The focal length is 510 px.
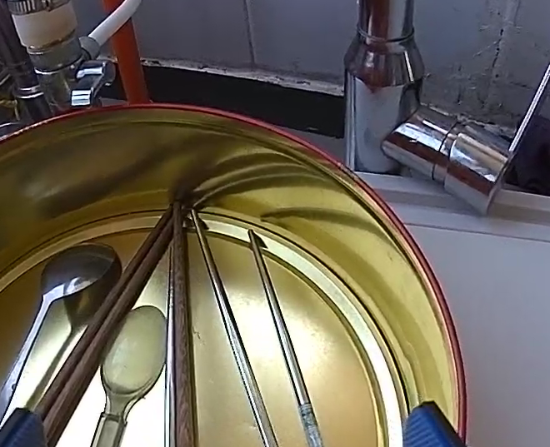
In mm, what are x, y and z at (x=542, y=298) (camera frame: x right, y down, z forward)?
(144, 37, 244)

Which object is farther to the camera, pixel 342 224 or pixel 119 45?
pixel 119 45

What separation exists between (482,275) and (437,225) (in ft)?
0.128

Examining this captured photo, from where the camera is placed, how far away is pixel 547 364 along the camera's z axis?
22.2cm

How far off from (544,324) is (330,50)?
0.881 feet

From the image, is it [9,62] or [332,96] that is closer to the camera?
[9,62]

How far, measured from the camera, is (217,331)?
243mm

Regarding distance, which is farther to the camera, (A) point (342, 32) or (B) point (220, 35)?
(B) point (220, 35)

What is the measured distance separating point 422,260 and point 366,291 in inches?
3.27

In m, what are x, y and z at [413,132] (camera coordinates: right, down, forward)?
(0.078, -0.052, 0.276)

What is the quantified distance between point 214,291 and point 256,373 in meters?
0.050

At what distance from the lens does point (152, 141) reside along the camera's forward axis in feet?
0.805

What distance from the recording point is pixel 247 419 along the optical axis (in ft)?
0.704

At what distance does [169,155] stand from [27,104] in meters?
0.202

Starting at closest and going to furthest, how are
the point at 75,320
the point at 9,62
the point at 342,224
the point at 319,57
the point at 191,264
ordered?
the point at 342,224 < the point at 75,320 < the point at 191,264 < the point at 9,62 < the point at 319,57

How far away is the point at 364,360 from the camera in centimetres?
22.8

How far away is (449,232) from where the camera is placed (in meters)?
0.275

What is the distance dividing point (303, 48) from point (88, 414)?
1.055 feet

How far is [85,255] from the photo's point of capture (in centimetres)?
26.7

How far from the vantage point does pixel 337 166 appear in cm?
19.1

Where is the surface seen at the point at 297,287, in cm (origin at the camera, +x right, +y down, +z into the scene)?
(1.1, 3.2, 25.5)

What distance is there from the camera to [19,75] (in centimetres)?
35.6

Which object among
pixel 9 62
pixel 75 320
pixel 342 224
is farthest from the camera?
pixel 9 62
